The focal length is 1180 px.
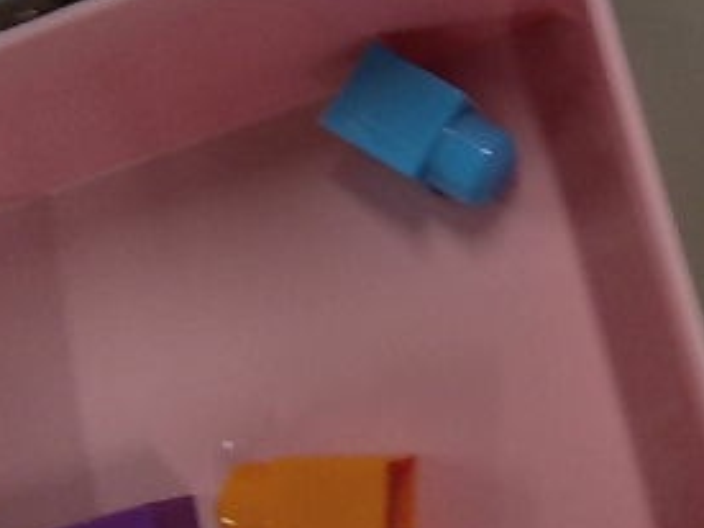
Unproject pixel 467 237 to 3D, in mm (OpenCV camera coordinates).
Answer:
(38, -9, 390)

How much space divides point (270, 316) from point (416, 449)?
6.9 cm

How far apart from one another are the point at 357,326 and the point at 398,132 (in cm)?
7.0

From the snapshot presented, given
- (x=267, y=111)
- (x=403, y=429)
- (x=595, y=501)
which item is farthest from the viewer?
(x=267, y=111)

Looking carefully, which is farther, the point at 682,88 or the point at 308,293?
the point at 308,293

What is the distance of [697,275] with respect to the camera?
0.365 meters

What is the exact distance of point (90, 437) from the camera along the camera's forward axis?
16.77 inches

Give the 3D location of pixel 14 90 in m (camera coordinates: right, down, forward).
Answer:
(-0.101, -0.052, 0.365)

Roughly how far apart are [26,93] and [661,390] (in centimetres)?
21.5

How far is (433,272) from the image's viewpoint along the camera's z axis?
39.3 cm

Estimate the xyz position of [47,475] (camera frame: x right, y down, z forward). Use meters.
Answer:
(-0.106, 0.074, 0.429)

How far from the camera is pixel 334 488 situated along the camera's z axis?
0.361m

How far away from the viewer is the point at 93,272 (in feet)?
1.426

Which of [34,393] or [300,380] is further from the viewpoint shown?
[34,393]

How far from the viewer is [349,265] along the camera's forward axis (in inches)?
15.85

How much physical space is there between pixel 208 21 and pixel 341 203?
85 millimetres

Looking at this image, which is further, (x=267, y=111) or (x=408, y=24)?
(x=267, y=111)

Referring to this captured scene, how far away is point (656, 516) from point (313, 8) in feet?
0.611

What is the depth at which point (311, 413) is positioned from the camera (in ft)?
1.312

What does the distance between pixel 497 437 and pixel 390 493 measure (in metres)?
0.041

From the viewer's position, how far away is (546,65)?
38.8 centimetres

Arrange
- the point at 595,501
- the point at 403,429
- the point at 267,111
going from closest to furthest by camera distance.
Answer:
the point at 595,501 → the point at 403,429 → the point at 267,111

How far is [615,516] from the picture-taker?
1.190 feet
